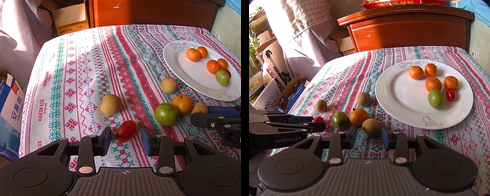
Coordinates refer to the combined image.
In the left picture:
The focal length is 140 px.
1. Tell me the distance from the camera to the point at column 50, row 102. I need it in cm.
20.0 centimeters.
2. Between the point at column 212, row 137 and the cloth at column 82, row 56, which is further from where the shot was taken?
The cloth at column 82, row 56.
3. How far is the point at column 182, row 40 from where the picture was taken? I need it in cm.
31.6 centimeters.
